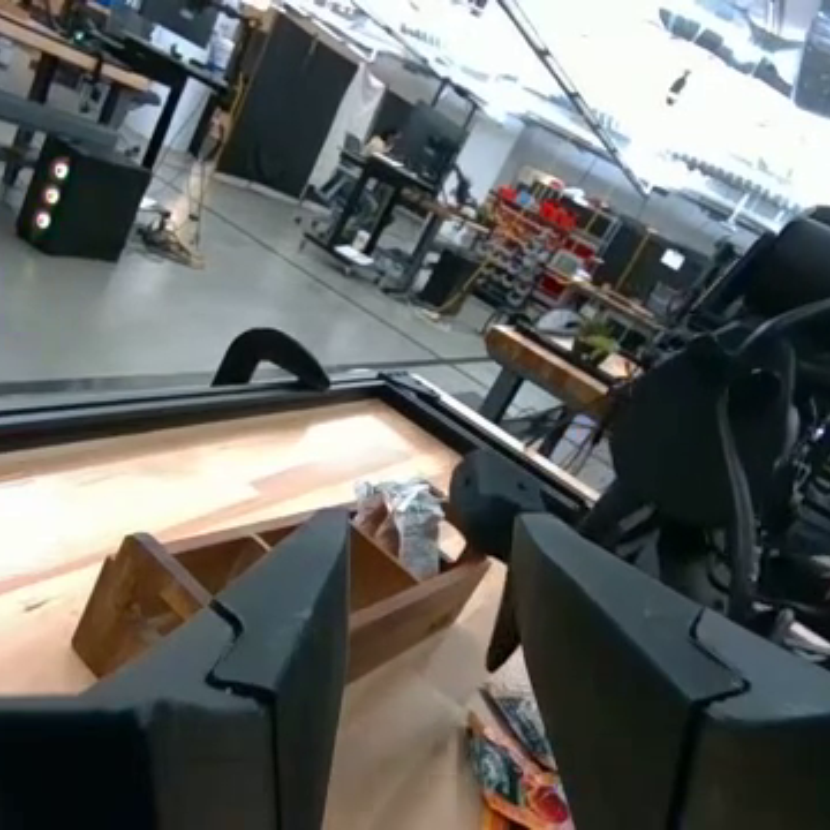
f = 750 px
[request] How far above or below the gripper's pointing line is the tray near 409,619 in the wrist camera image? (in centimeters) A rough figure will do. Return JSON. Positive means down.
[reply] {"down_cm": 20}
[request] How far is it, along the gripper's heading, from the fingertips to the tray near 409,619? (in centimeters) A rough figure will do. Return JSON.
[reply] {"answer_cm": 28}
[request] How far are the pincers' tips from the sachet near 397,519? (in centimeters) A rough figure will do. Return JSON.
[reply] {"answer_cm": 33}
